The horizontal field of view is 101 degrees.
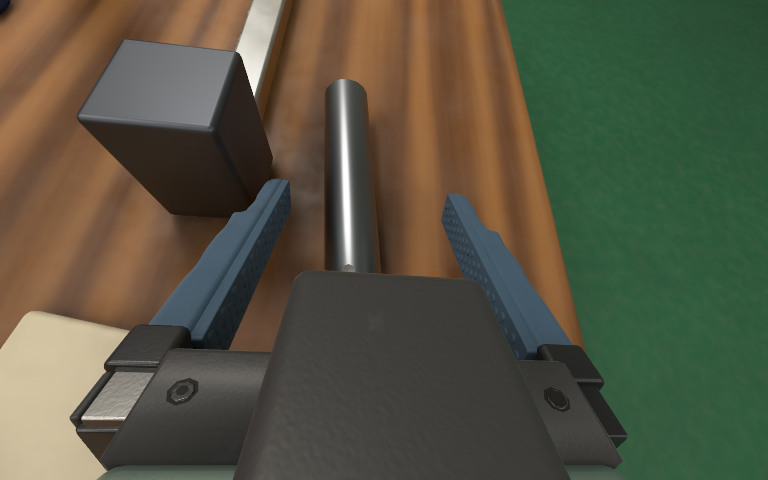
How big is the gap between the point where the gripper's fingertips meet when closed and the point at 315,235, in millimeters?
44

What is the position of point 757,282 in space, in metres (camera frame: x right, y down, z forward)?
(1.397, 0.159, 1.179)

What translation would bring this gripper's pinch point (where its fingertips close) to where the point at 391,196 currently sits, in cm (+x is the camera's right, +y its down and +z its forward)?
(1.3, -0.8, 4.1)

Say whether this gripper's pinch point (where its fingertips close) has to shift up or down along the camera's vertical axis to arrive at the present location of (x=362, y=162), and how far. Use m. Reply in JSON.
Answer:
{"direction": "up", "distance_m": 0.024}

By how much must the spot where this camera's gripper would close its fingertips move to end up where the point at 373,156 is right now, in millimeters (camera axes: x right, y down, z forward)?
(1, -38, 54)

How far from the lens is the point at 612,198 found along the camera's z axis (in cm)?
127.8

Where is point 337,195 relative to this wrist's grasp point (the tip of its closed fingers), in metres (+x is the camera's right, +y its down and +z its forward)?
(-0.017, -0.004, 0.004)

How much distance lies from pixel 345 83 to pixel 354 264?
127 mm

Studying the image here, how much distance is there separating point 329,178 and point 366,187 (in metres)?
0.022

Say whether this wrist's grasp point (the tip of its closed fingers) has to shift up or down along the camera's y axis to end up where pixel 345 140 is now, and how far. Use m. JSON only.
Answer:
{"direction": "up", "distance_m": 0.038}

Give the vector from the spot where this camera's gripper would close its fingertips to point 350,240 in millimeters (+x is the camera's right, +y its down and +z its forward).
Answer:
(-9, 21, -8)

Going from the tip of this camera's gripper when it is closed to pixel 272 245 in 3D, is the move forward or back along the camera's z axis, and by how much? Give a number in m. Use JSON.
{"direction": "back", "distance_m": 0.034}

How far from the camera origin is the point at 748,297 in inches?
45.12

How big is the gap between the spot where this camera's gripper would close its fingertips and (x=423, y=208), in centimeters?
5.2

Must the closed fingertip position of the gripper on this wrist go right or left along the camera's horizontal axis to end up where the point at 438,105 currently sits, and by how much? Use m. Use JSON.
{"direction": "right", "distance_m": 0.051}

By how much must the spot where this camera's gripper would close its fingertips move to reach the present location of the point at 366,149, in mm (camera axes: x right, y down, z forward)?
(-3, -34, 24)

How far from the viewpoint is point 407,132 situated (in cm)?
23.4

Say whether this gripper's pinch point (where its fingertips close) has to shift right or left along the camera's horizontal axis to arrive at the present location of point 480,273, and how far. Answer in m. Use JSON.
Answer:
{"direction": "right", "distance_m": 0.044}

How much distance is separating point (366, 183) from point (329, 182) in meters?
0.021

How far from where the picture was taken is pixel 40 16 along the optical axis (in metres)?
0.245
